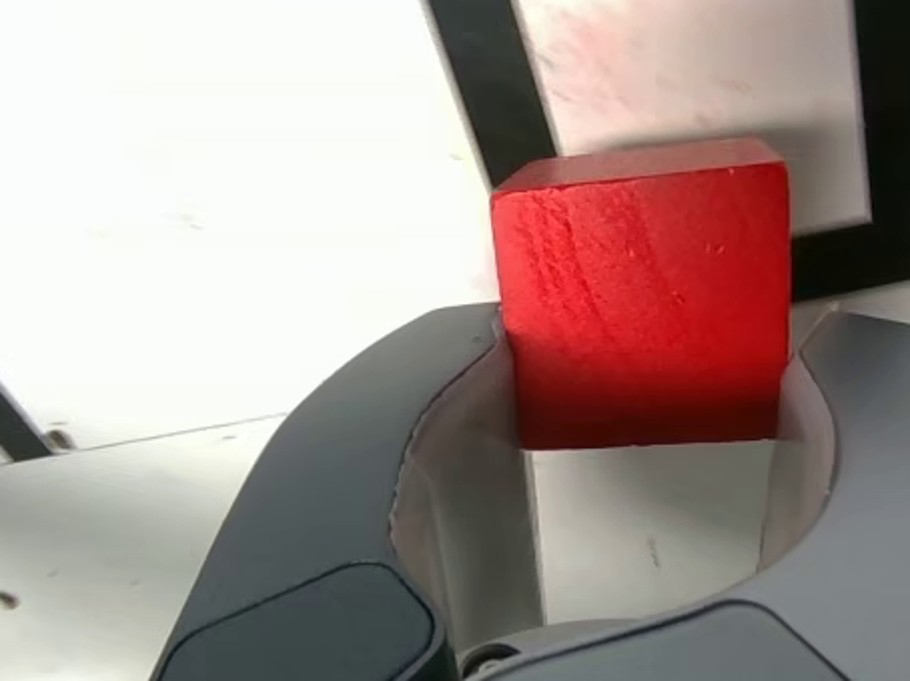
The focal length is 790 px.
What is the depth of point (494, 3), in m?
0.16
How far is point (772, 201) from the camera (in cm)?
10.1
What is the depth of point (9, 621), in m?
0.32
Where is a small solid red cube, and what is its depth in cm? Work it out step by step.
Pixel: (640, 259)
Endpoints: (503, 309), (789, 285)
Size in the image = sqrt((789 - 503)**2 + (309 - 285)**2) = 287 px
Real size ~ 3.9 cm
Depth = focal length * real size / size in the image = 790 * 3.9 / 287 = 10.7 cm
